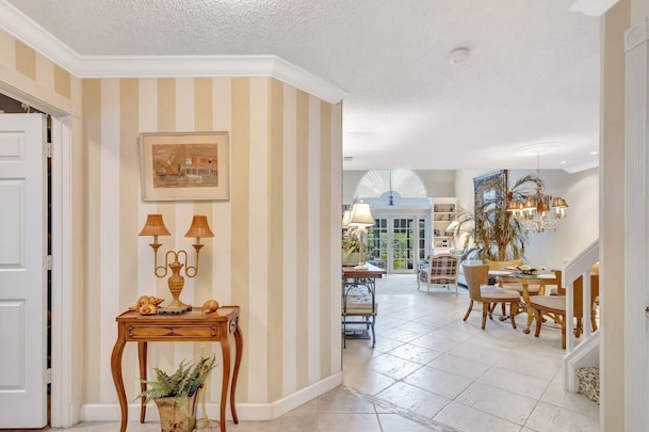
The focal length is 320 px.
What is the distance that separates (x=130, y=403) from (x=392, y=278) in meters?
7.35

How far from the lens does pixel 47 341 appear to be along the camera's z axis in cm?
207

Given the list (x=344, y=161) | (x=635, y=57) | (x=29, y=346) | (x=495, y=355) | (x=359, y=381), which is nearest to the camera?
(x=635, y=57)

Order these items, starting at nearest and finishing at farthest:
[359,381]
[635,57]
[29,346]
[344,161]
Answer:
[635,57]
[29,346]
[359,381]
[344,161]

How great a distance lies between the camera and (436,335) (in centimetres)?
400

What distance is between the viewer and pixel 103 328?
2187mm

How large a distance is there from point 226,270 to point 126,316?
64cm

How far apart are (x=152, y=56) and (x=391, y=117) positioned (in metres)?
2.24

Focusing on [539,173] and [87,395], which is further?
[539,173]

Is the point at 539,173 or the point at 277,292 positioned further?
the point at 539,173

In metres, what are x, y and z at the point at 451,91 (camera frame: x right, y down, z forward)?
(1.09, -1.07, 2.73)

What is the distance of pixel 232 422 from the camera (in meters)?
2.13

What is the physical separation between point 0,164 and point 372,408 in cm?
309

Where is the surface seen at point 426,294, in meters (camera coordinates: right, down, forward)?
(2.11, 1.63, 6.55)

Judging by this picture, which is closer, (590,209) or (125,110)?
(125,110)

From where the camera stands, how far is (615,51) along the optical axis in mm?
1544

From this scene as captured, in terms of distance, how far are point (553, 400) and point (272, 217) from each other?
2608mm

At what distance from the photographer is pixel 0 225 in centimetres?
207

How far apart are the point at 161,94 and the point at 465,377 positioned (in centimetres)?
343

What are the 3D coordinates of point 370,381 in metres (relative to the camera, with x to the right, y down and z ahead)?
(0.40, 1.45, 2.77)

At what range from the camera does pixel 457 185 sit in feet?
31.8

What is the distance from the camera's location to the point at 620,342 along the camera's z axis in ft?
4.98

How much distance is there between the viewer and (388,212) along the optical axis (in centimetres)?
975
